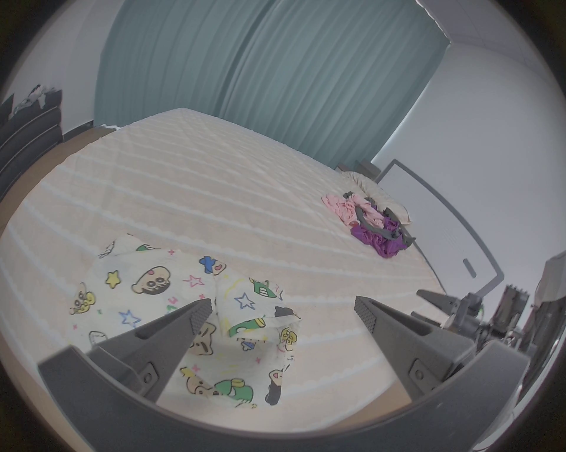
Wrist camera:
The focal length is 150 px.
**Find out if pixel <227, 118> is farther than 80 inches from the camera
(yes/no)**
no

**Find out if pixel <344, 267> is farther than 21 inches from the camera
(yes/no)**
no

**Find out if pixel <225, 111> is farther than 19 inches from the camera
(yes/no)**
yes

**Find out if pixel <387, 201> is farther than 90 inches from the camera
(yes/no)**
no

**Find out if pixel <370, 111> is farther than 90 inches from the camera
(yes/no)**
no

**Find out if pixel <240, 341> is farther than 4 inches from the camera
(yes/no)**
yes

